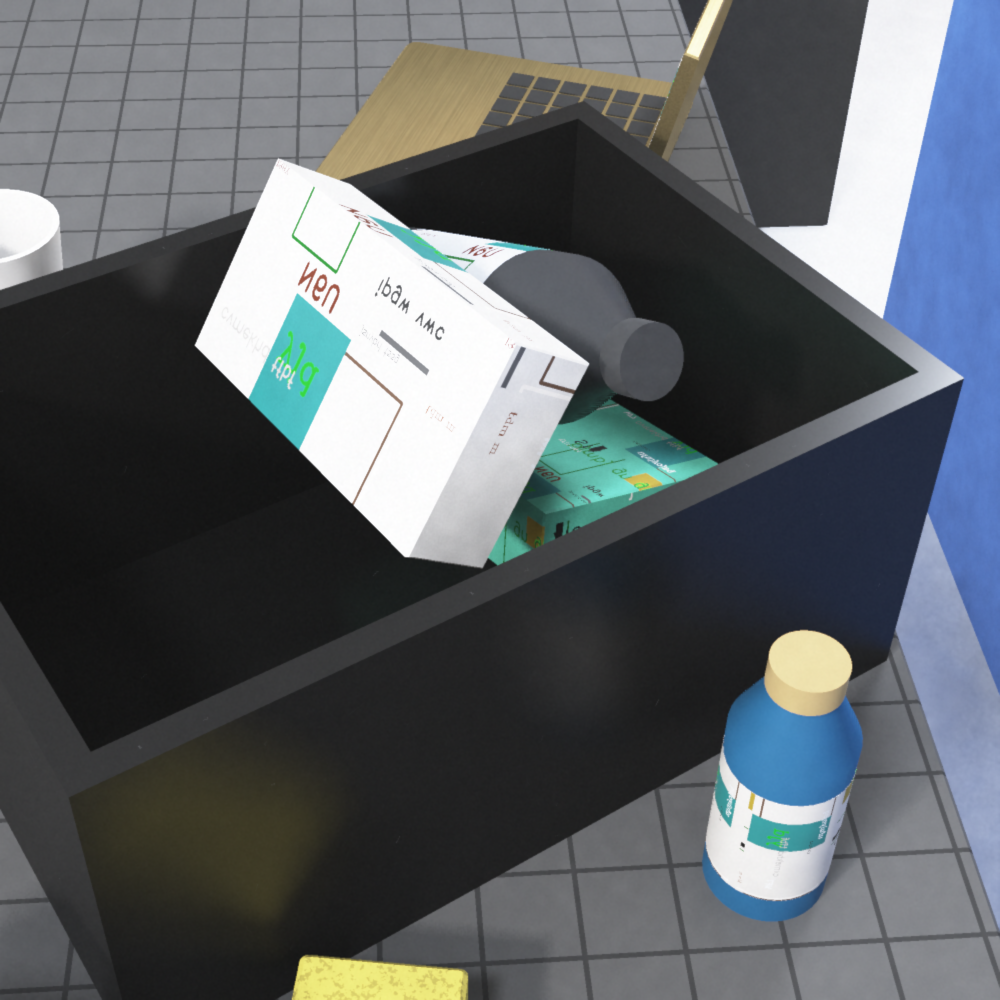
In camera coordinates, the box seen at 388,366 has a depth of 619 mm.
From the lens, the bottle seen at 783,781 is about 599 mm away.
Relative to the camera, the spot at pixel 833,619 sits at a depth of 709 mm.
